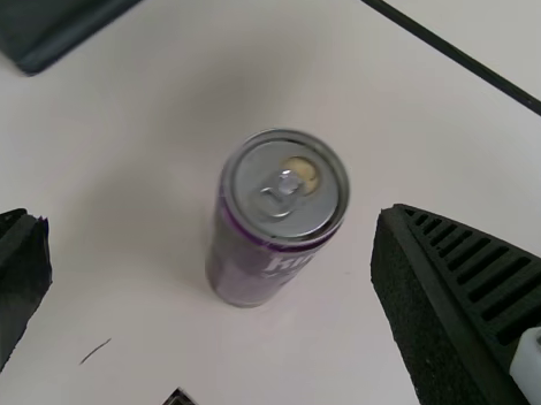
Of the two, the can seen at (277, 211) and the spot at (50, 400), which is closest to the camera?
The can seen at (277, 211).
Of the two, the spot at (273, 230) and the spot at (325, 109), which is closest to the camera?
The spot at (273, 230).
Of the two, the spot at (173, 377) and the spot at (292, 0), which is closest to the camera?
The spot at (173, 377).
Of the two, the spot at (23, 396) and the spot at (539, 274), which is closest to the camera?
The spot at (539, 274).
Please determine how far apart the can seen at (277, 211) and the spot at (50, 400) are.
19.8 cm.
